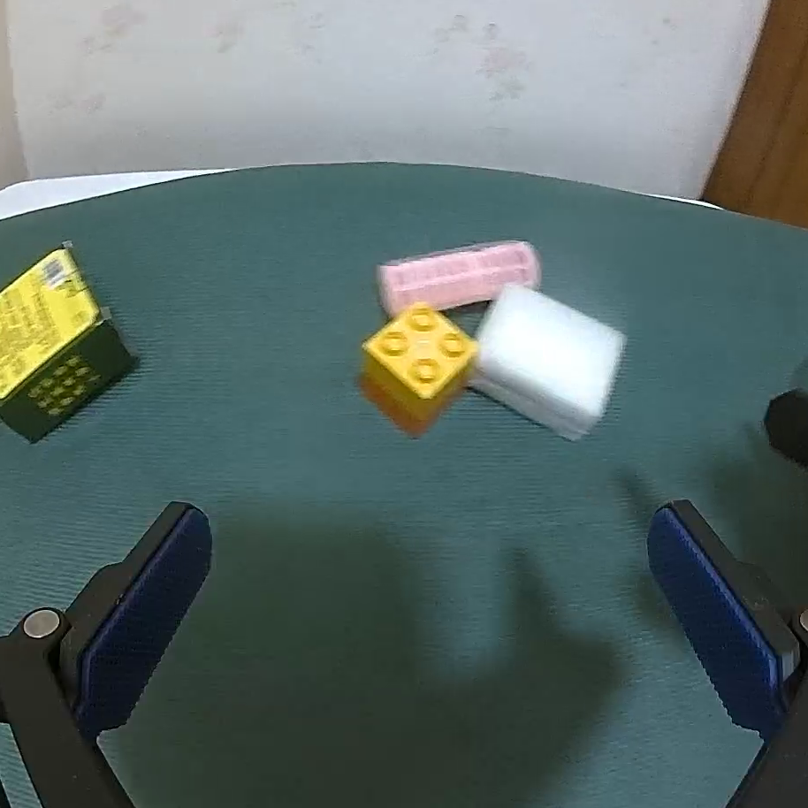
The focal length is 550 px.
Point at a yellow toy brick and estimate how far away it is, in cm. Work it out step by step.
Position in the image: (417, 363)
Endpoints: (382, 396), (454, 325)
Apparent span = sqrt((454 - 382)^2 + (396 - 325)^2) = 101 px
Physical span: about 3.7 cm
Depth = focal length * physical span / apparent span = 550 * 3.7 / 101 = 20.1 cm
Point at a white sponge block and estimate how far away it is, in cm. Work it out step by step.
Position in the image: (550, 360)
Endpoints: (479, 329), (609, 392)
Apparent span = sqrt((609 - 479)^2 + (392 - 329)^2) = 144 px
Physical span: about 5.8 cm
Depth = focal length * physical span / apparent span = 550 * 5.8 / 144 = 22.2 cm
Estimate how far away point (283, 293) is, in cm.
24.2
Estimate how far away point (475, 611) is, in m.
0.172
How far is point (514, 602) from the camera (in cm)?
17.6
